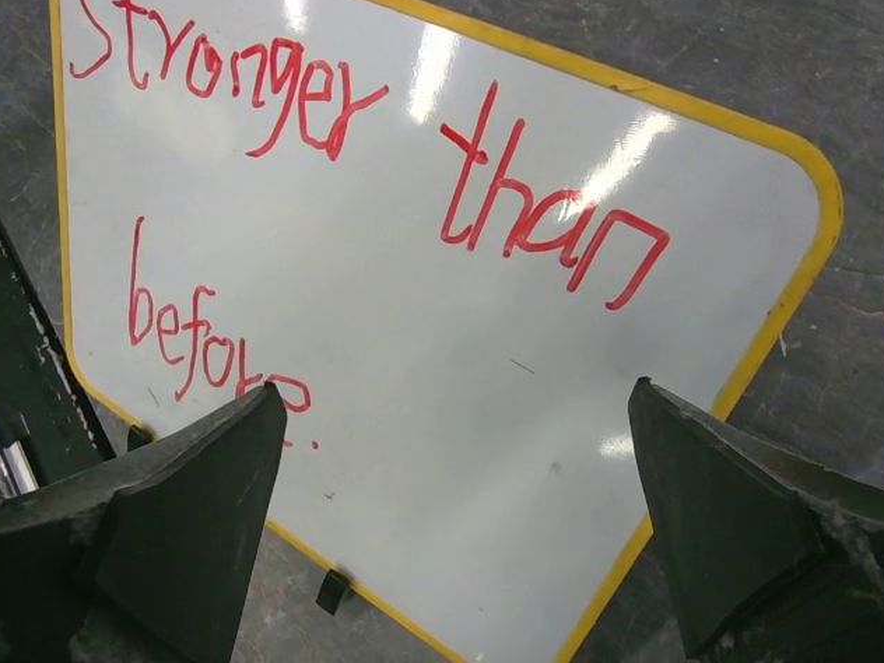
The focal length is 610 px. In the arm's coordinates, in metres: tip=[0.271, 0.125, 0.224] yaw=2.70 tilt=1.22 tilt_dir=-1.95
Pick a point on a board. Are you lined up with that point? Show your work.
Board: at (411, 218)
Spot straight below the gripper: (499, 450)
Offset right in the picture ~ -0.028 m
Offset up in the picture ~ 0.082 m
Picture right, in the arm's axes = (cos(yaw), sin(yaw)) = (cos(2.70), sin(2.70)) = (-0.904, 0.427)
Picture up, in the arm's axes = (-sin(yaw), cos(yaw)) = (-0.427, -0.904)
Move = offset right * picture right + offset up * picture up = -0.028 * (-0.904, 0.427) + 0.082 * (-0.427, -0.904) = (-0.010, -0.086) m
Target = tip + move = (0.271, 0.125) + (-0.010, -0.086) = (0.261, 0.039) m
Length of the move = sqrt((-0.010)**2 + (-0.086)**2) = 0.087 m
Lined up (within 0.02 m)? 0.087 >= 0.02, so no
